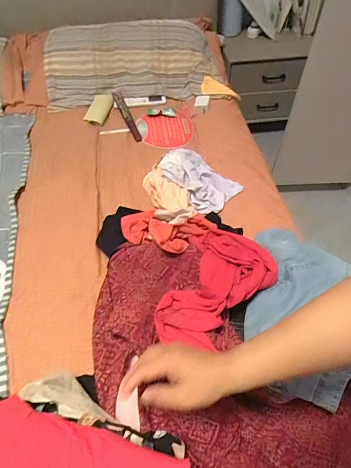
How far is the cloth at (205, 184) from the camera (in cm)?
91.0
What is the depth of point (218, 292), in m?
0.573
